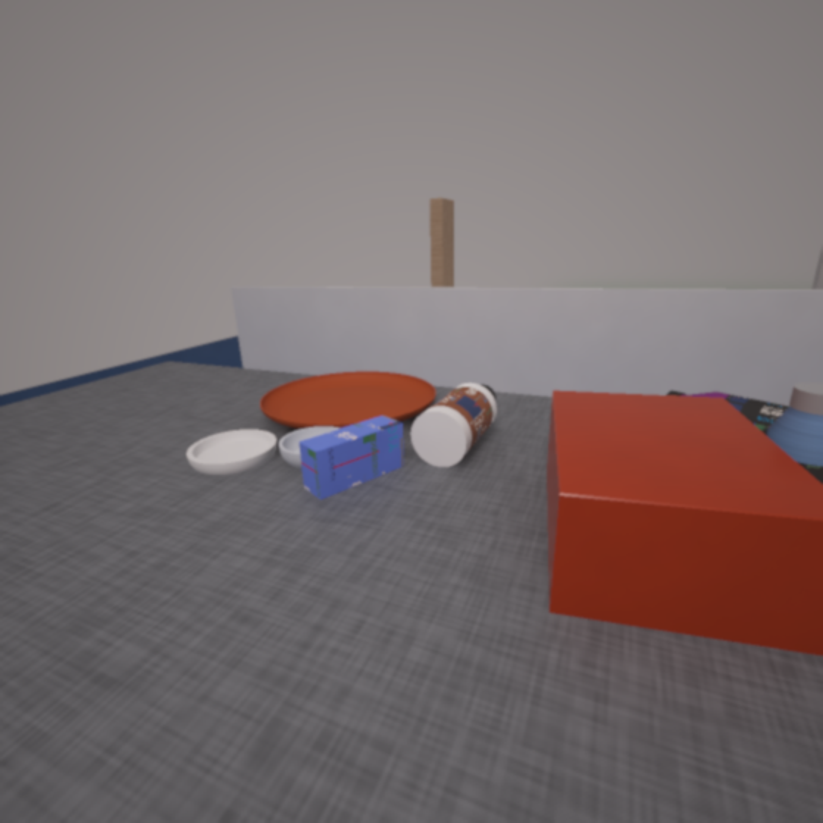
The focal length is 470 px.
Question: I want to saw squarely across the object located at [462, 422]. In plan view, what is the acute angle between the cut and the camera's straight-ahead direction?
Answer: ~64 degrees

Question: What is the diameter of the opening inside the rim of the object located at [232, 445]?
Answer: ~3.1 inches

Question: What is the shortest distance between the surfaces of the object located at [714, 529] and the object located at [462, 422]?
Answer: ~2.7 inches

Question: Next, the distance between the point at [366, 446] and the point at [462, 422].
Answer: ~3.6 inches

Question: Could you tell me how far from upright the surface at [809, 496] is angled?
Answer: ~90 degrees

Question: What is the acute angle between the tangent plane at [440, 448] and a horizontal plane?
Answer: ~90 degrees

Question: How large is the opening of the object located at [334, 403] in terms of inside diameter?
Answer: ~8.8 inches

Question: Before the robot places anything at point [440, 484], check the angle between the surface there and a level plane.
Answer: ~0 degrees

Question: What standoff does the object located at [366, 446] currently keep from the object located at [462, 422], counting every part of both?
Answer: ~0.5 inches

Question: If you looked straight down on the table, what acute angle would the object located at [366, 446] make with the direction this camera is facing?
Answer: ~50 degrees

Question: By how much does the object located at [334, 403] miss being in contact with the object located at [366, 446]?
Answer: ~2.0 inches

